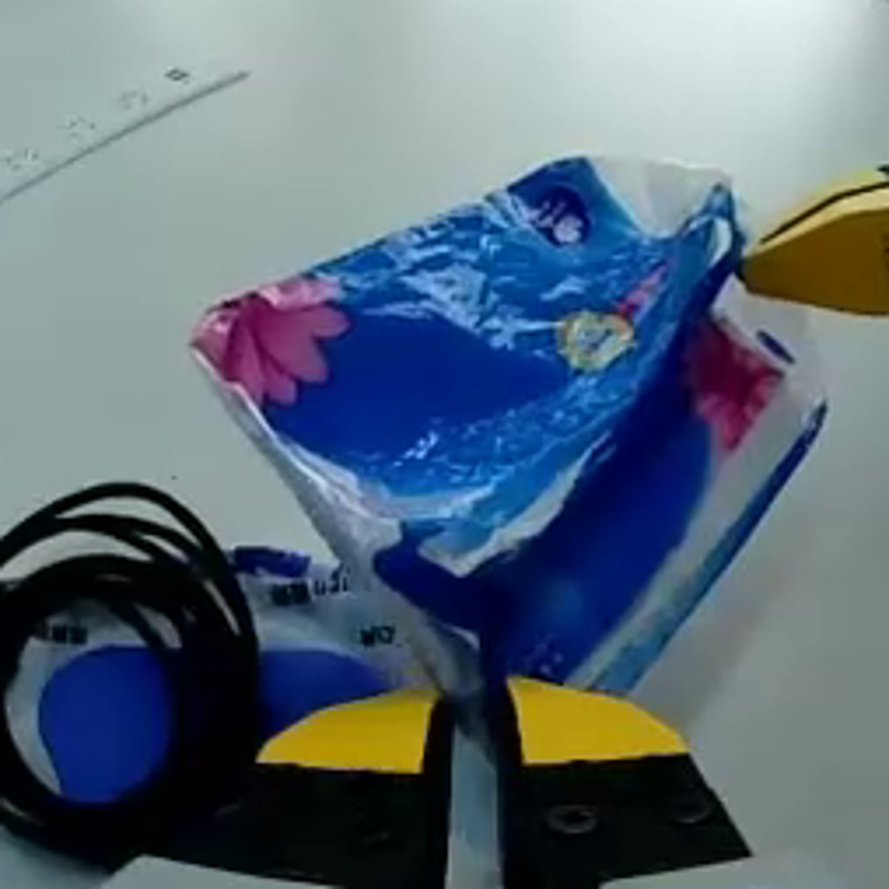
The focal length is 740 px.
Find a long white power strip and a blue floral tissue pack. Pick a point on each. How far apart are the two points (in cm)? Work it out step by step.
Long white power strip: pixel (113, 113), depth ≈ 40.9 cm
Blue floral tissue pack: pixel (526, 404), depth ≈ 14.6 cm
Offset in the image plane ≈ 28.9 cm
Depth offset = 40.9 - 14.6 = 26.3 cm
Distance = √(offset in the image plane² + depth offset²) = √(28.9² + 26.3²) = 39.1 cm
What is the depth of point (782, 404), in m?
0.17
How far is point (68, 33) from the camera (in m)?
0.50
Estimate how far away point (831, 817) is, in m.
0.18
